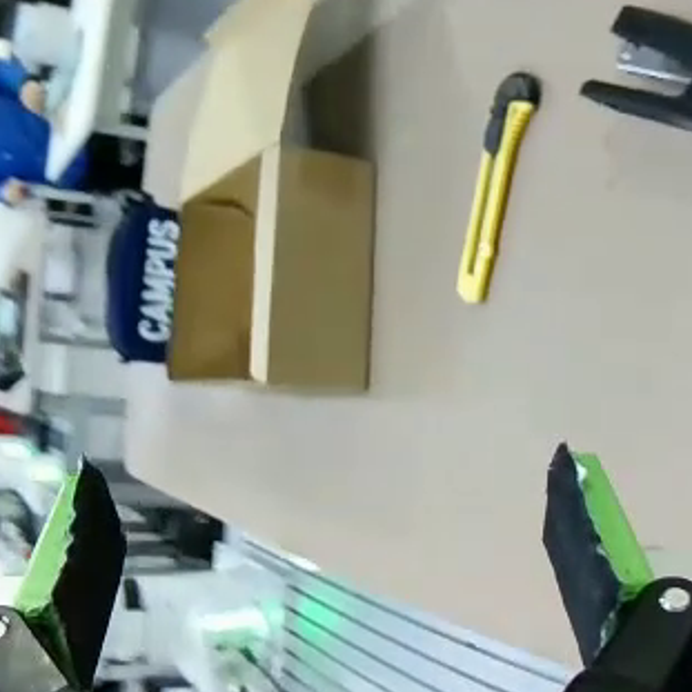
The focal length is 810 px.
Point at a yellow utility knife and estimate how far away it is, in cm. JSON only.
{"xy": [517, 99], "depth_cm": 48.4}
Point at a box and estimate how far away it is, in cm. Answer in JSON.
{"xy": [274, 210], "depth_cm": 59.8}
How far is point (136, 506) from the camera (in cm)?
250.9
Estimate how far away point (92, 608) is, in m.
0.12
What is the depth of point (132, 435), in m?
1.20
